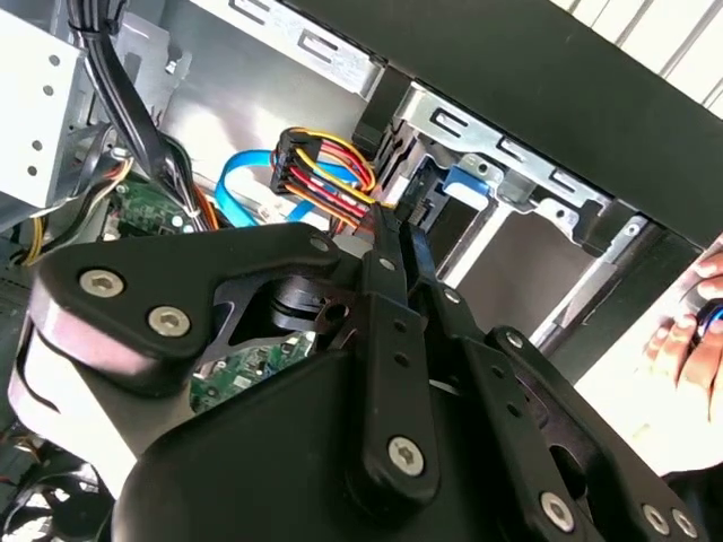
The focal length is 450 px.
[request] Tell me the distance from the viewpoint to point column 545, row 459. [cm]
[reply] Point column 545, row 459 is at a depth of 7.8 cm.
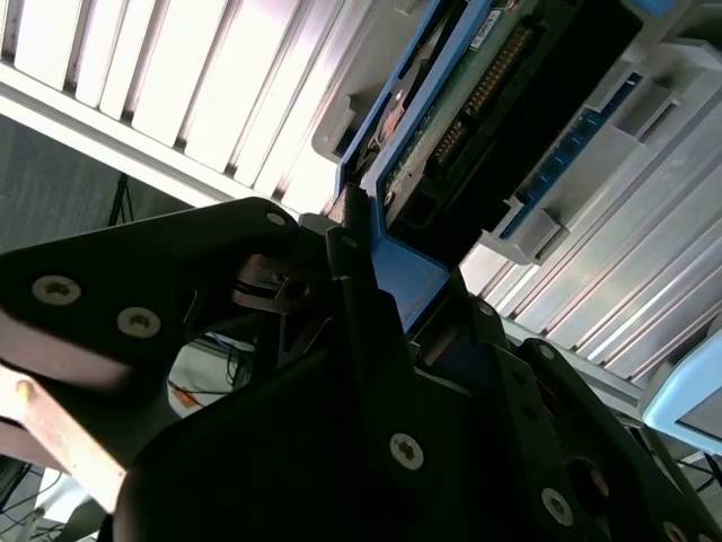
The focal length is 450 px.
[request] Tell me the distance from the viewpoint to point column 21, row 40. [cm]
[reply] Point column 21, row 40 is at a depth of 29.2 cm.
